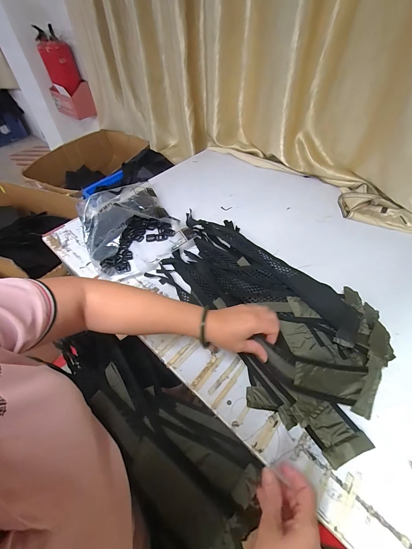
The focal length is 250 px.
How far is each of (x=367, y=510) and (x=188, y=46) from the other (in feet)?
4.532

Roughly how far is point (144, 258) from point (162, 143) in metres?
0.915

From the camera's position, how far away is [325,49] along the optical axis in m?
0.698

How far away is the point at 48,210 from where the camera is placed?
1.228 meters

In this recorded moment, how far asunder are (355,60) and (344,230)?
473 mm

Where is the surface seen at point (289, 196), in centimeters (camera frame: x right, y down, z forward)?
(27.8, -26.2, 81.1)

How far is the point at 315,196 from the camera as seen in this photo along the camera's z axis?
81.1 cm

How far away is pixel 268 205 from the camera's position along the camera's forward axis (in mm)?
796

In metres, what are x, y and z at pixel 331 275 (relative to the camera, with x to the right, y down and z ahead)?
(0.318, 0.000, 0.626)

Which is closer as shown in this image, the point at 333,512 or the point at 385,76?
the point at 333,512

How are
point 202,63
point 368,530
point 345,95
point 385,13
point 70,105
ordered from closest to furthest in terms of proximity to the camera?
point 368,530, point 385,13, point 345,95, point 202,63, point 70,105

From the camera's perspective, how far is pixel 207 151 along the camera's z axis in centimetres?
102.5

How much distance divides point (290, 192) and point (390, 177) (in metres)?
0.275

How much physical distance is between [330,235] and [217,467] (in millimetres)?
618

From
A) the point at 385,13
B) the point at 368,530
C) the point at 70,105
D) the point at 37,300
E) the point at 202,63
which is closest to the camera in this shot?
the point at 37,300

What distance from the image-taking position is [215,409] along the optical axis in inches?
17.80

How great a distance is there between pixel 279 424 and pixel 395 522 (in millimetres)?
179

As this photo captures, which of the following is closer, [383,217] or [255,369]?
[255,369]

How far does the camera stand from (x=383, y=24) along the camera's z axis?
1.784 ft

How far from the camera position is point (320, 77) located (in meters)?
0.744

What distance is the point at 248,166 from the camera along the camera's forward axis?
914mm

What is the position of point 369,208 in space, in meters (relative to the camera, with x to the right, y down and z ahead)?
(0.498, -0.202, 0.739)

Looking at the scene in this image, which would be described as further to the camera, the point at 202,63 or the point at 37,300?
the point at 202,63
